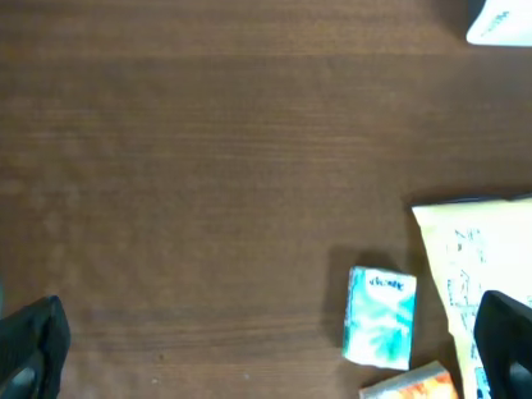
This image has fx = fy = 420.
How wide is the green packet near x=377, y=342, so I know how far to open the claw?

About 0.053 meters.

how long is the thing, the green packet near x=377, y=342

0.076 meters end to end.

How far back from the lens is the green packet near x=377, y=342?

It's about 0.336 meters away.

